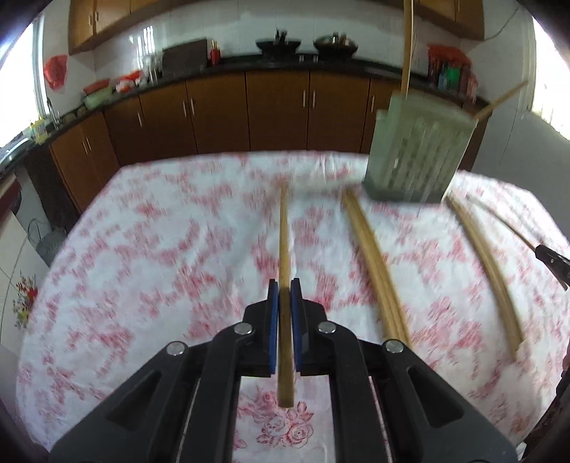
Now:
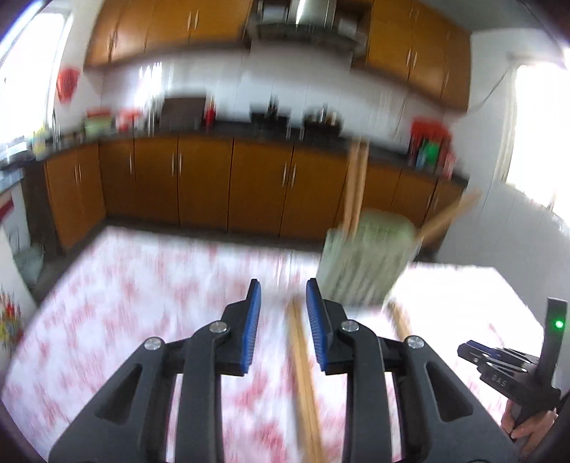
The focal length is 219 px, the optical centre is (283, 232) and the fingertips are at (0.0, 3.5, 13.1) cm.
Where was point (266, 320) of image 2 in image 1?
[319, 215]
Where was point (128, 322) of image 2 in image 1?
[146, 243]
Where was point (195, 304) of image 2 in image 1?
[229, 208]
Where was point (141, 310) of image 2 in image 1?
[162, 227]
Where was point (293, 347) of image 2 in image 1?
[358, 237]
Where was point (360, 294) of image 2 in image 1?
[418, 188]
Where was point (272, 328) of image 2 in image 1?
[329, 224]
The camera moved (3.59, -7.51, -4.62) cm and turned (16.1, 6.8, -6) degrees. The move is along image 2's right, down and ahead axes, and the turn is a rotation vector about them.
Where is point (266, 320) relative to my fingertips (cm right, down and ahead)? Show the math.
Match in image 1: (319, 215)
Lens distortion: too large to triangulate
Estimated depth ≈ 29.9 cm
Right of the camera ≈ -2.5 cm
Down from the camera ≈ 12.7 cm
From the fingertips = (right, down, depth) - fingertips = (-2.5, 12.7, 29.9) - (0.0, 3.5, 13.1) = (-2.5, 9.2, 16.8) cm
Between the fingers? no
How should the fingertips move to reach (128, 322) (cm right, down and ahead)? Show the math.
Match in image 1: (146, 243)
Lens distortion: too large to triangulate
Estimated depth ≈ 23.2 cm
Right of the camera ≈ -22.0 cm
Down from the camera ≈ 12.7 cm
From the fingertips = (right, down, depth) - fingertips = (-22.0, 12.7, 23.2) - (0.0, 3.5, 13.1) = (-22.0, 9.2, 10.1) cm
Between the fingers? no
